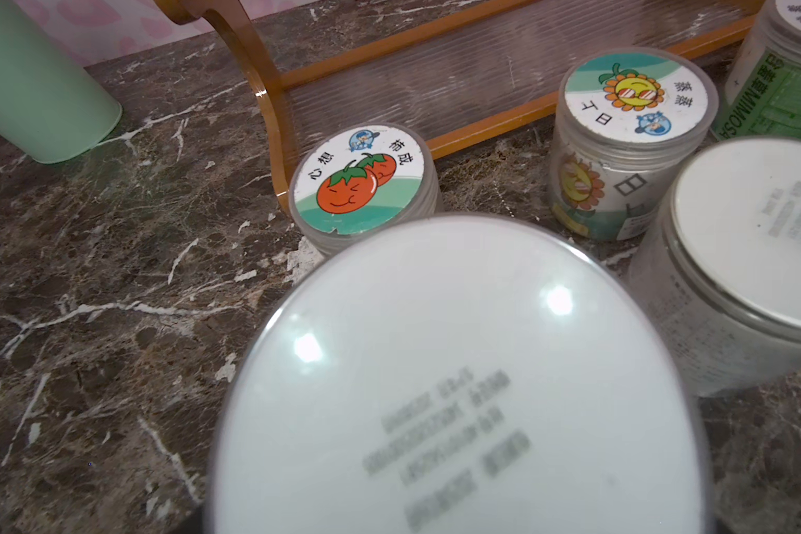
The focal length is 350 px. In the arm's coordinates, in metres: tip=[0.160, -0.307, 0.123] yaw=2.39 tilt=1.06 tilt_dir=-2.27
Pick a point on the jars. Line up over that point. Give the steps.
Jars: at (631, 94)
Going straight down, the gripper lands at: (475, 468)
Error right in the image ≈ 0.100 m
Error up in the image ≈ 0.165 m
Image right, in the arm's axes = (cos(yaw), sin(yaw)) = (cos(2.39), sin(2.39)) = (-0.731, 0.683)
Image up, in the arm's axes = (-sin(yaw), cos(yaw)) = (-0.683, -0.731)
Move = error right * image right + error up * image up = 0.100 * (-0.731, 0.683) + 0.165 * (-0.683, -0.731) = (-0.186, -0.052) m
Target = tip + move = (0.160, -0.307) + (-0.186, -0.052) = (-0.026, -0.359) m
Distance to move = sqrt((-0.186)^2 + (-0.052)^2) = 0.193 m
Lined up already (within 0.02 m)? 0.193 >= 0.02, so no
